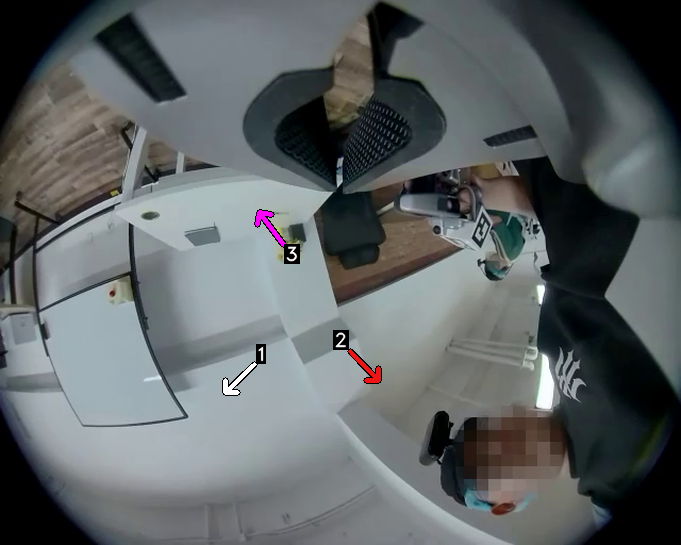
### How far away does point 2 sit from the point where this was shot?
112.2 centimetres

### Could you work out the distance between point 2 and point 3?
138.2 centimetres

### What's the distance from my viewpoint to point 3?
58.0 centimetres

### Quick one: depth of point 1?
62.9 centimetres

